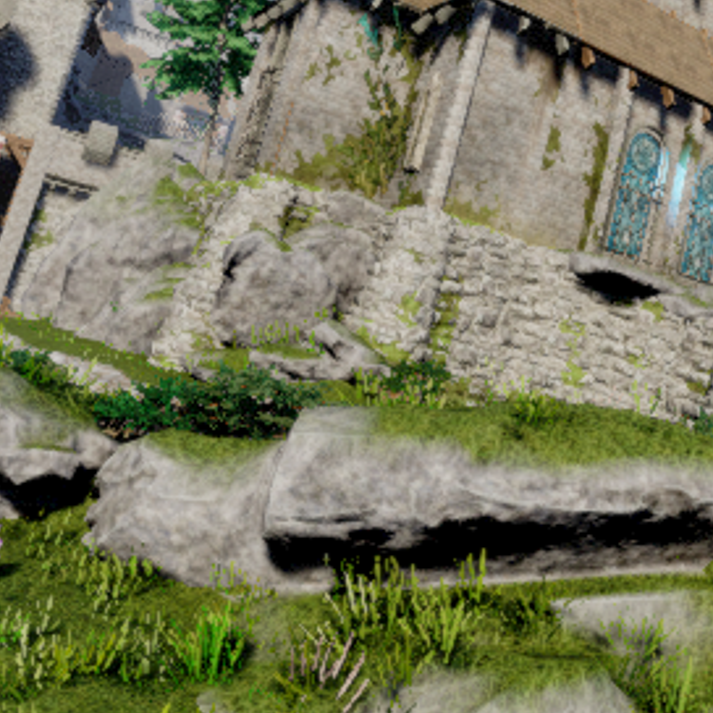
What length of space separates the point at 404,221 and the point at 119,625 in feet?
38.7

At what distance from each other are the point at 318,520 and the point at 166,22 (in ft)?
80.5

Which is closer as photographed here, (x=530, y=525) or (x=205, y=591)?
(x=530, y=525)

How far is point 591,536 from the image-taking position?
10173 millimetres

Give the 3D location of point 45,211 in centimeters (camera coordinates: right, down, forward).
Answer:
(-1625, -827, 4836)

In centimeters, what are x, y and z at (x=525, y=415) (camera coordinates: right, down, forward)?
(211, 68, 1039)

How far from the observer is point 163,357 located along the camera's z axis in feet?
68.2

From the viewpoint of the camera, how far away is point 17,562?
39.4 ft

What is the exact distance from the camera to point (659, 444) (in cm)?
1031

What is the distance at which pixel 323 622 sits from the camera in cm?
1062

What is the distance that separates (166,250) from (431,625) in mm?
17181

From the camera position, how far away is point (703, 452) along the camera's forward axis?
402 inches

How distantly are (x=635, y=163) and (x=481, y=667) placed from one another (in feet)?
57.7

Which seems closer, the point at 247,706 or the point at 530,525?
the point at 247,706

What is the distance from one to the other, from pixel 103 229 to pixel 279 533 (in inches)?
804

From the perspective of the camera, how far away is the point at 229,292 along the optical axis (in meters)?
20.4

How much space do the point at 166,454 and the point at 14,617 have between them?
2.57 meters

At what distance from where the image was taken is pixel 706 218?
79.9 ft

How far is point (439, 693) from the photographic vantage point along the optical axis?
9175 mm

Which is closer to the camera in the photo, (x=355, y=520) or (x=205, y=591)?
(x=355, y=520)

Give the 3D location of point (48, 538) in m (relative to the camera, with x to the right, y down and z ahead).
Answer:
(-3.89, 2.21, 12.78)

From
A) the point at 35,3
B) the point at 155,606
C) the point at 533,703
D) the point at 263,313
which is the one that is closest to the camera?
the point at 533,703

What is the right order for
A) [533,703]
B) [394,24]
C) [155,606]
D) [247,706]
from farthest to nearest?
[394,24] > [155,606] > [247,706] > [533,703]
